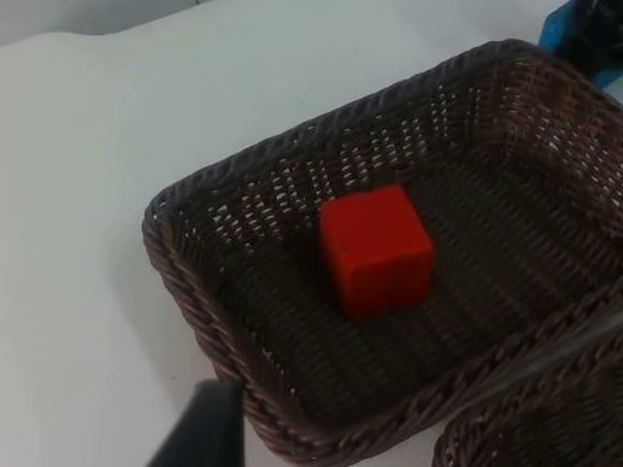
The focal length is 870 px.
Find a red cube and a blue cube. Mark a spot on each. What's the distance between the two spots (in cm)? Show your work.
Red cube: pixel (376, 250), depth ≈ 46.9 cm
Blue cube: pixel (557, 29), depth ≈ 61.1 cm
Gap across the image ≈ 20.4 cm
Depth gap = 61.1 - 46.9 = 14.2 cm
Distance = √(gap across the image² + depth gap²) = √(20.4² + 14.2²) = 24.9 cm
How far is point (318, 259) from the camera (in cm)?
53.3
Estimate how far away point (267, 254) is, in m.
0.536
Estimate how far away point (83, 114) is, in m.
0.641
